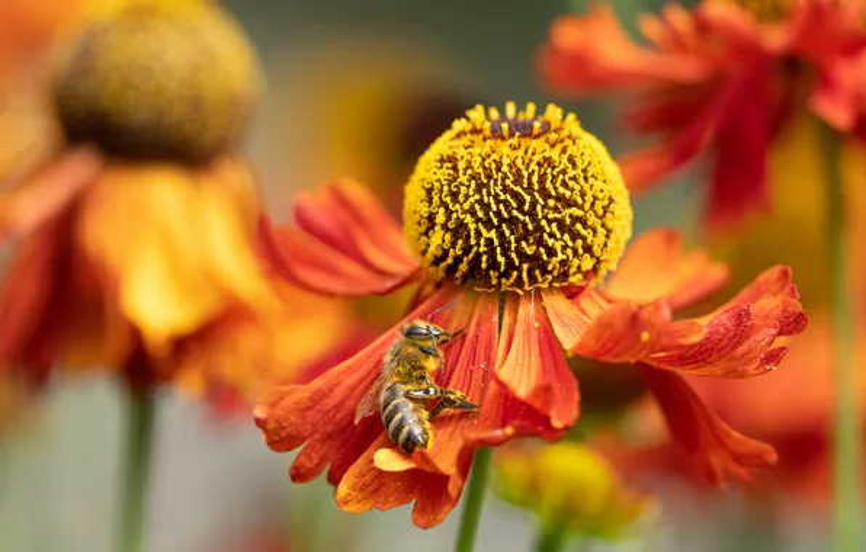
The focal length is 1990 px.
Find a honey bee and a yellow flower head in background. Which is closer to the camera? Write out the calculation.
Honey bee: pixel (411, 388), depth ~ 17.2 cm
Yellow flower head in background: pixel (570, 490), depth ~ 21.6 cm
Comparison: 17.2 < 21.6
Closer: honey bee
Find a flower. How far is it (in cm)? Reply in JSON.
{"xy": [512, 308], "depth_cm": 18.2}
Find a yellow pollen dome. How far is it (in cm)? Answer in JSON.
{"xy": [518, 202], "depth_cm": 18.3}
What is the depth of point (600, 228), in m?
0.185
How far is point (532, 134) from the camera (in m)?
0.185
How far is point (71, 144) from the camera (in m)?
0.260
